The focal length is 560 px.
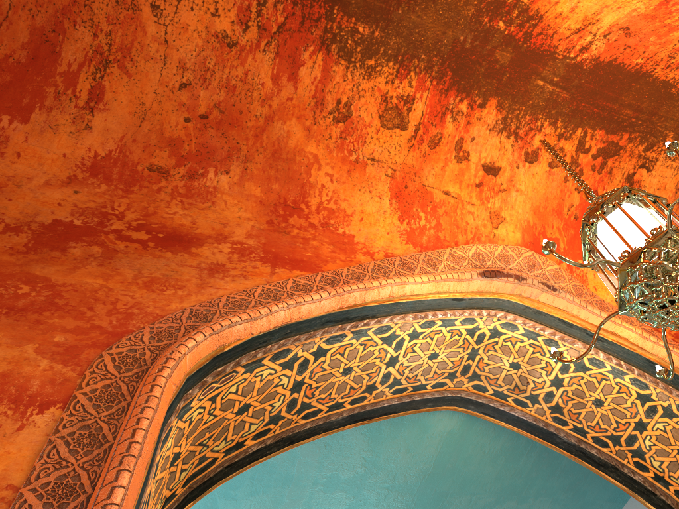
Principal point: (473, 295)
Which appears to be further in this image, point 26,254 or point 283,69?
point 283,69

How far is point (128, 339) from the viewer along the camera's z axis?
229cm

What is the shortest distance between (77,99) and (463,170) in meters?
2.36

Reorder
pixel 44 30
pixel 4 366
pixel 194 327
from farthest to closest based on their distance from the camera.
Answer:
pixel 44 30, pixel 194 327, pixel 4 366

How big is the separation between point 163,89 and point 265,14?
29.8 inches

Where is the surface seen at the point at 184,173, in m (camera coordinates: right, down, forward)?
(-1.72, -0.71, 3.32)

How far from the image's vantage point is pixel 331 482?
4722mm

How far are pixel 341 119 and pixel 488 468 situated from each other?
10.5 ft

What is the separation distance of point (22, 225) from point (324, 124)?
5.77 ft

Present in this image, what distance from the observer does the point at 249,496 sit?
15.1 feet

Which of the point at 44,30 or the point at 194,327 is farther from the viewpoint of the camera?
the point at 44,30

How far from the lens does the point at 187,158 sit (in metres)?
3.36

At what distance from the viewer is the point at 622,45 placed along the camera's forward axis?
3749 mm

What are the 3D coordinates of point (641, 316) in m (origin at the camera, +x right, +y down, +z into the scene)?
(0.73, 0.09, 2.47)

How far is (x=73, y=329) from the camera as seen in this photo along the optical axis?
2.25 metres

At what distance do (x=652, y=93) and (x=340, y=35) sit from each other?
7.30 feet

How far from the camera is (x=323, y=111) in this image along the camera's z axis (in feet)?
12.3

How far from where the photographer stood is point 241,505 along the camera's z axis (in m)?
4.65

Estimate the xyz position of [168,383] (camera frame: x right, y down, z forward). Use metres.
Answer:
(-1.15, 0.33, 2.12)

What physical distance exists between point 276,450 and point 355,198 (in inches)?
65.4

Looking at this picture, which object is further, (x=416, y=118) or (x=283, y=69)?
(x=416, y=118)

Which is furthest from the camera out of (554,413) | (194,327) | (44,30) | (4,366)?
(554,413)

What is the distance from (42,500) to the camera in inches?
64.9
